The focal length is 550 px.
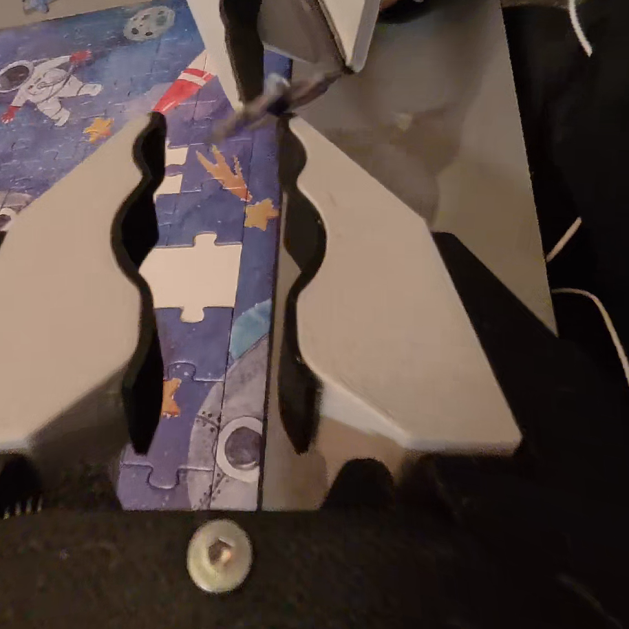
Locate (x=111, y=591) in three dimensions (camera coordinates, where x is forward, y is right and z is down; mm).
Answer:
(53, -18, 23)

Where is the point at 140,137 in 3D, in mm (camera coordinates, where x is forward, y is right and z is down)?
(111, -38, -39)

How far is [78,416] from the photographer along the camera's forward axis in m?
0.07

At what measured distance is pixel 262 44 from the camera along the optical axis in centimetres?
15.4

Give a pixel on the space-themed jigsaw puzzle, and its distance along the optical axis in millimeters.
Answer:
(56,89), 273 millimeters

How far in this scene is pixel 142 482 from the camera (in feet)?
0.61

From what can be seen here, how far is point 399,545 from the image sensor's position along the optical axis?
0.195 feet

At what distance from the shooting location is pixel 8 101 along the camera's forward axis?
276 millimetres

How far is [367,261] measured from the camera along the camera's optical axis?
0.09 meters

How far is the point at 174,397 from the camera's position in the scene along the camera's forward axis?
196 millimetres

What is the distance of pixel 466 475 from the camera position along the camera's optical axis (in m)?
0.07
